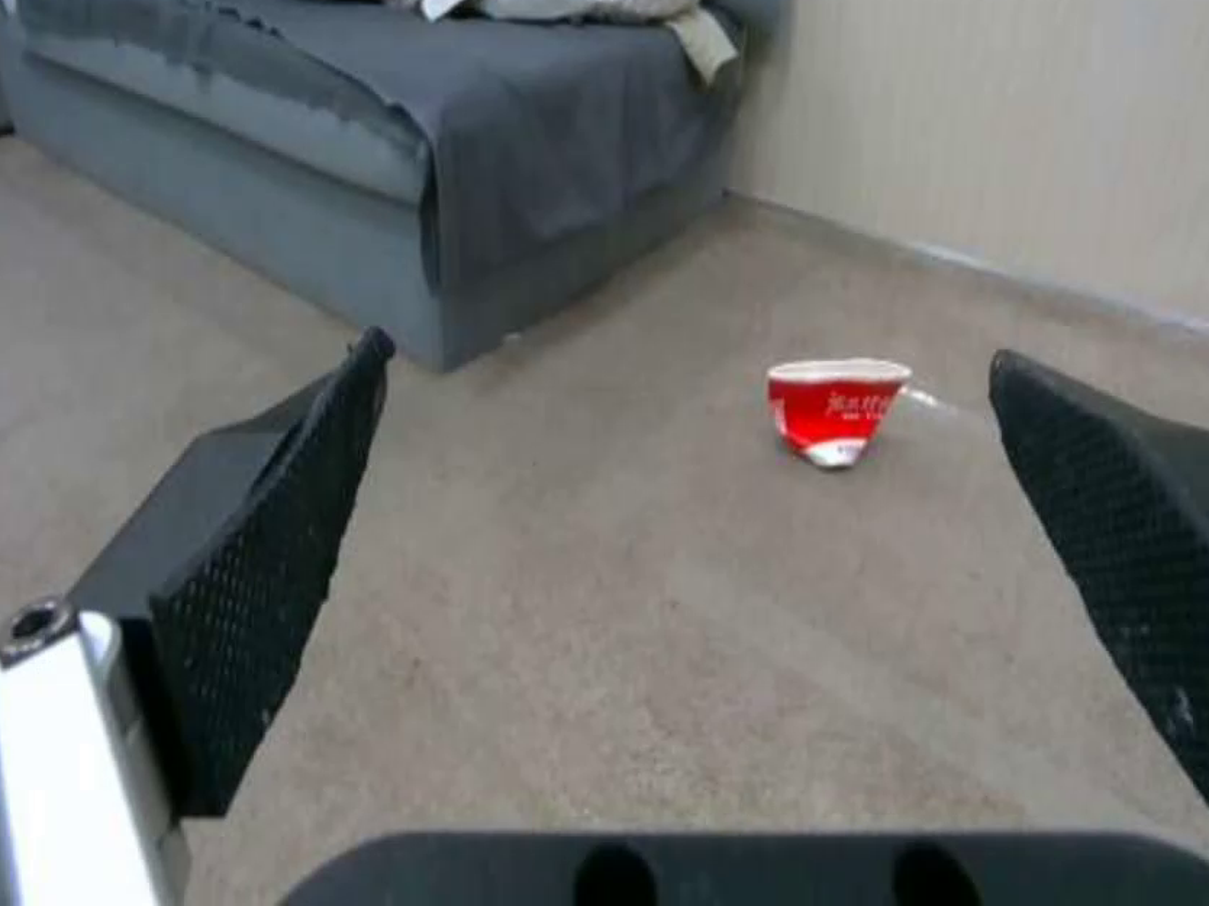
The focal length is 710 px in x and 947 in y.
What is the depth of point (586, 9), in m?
1.007
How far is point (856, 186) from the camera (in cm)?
129.5
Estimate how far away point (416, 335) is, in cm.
89.5
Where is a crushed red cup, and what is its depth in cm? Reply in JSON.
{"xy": [832, 403], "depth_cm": 76.9}
